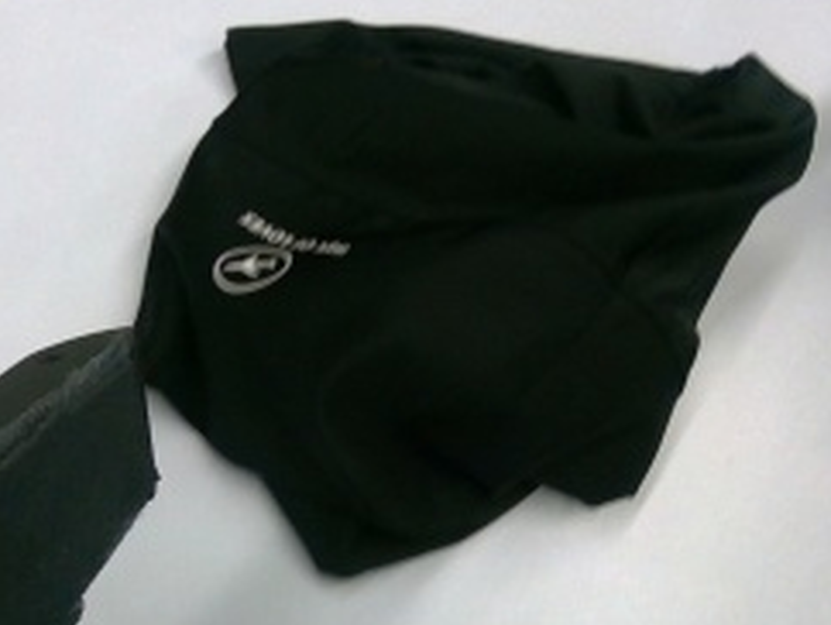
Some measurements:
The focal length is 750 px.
**Any idea how wide the garment at (465, 207) is? Use centimeters.**
17.5 centimeters.

**Calculate the distance from the garment at (465, 207) to the small white printed logo at (252, 266). Use centimeters.**
7.0 centimeters.

